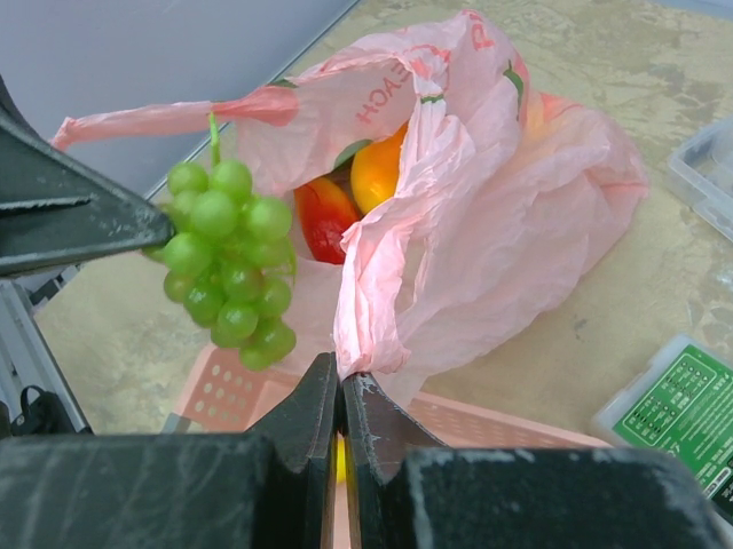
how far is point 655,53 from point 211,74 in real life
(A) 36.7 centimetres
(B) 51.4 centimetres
B
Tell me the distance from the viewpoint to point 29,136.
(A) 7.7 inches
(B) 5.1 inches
A
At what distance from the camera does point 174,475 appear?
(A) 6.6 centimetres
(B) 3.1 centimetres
B
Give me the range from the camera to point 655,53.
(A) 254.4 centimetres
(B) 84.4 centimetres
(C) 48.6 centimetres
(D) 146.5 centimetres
C
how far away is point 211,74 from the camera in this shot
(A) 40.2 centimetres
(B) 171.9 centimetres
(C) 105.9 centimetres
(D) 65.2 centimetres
D
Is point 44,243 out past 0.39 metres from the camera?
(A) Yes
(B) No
B
